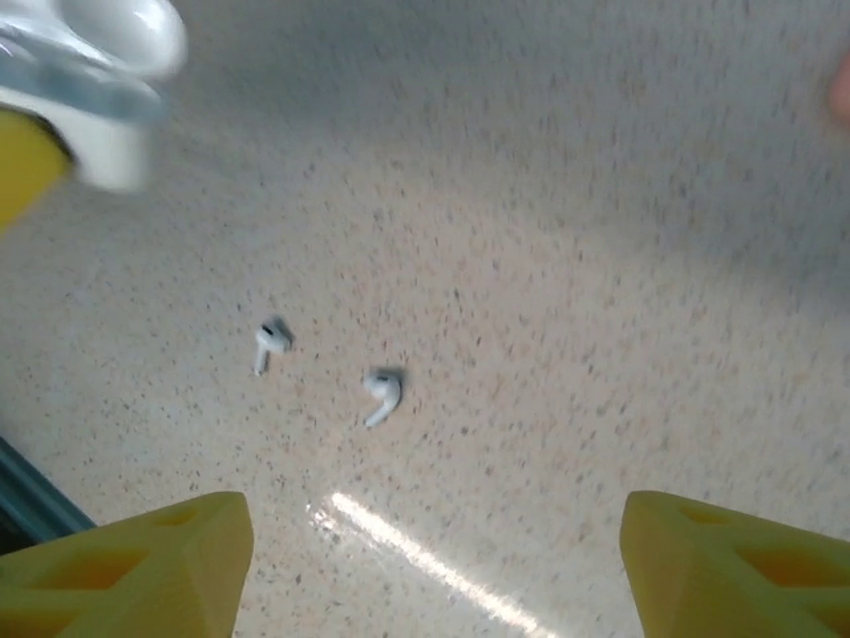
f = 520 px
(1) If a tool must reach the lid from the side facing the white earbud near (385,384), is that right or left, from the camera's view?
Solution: right
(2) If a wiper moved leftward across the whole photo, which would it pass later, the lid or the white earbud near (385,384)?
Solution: the lid
